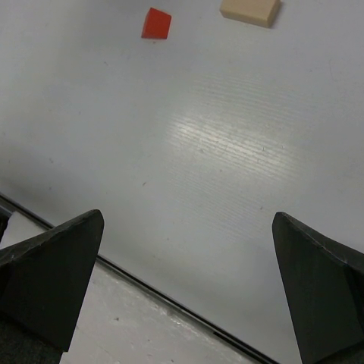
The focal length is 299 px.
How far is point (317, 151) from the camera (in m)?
0.287
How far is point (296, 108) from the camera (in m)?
0.298
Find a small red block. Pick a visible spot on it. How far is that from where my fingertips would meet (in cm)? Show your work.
Where the fingertips would meet: pixel (185, 218), depth ≈ 14.9 cm
Small red block: pixel (156, 23), depth ≈ 36.2 cm
Ahead = object depth - fingertip depth = 36.2 - 14.9 = 21.3 cm
Right of the fingertips ≈ -4.5 cm
Down from the fingertips ≈ -21.1 cm
Total distance = √(ahead² + right² + down²) = √(21.3² + (-4.5)² + (-21.1)²) = 30.3 cm
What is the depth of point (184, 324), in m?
0.328
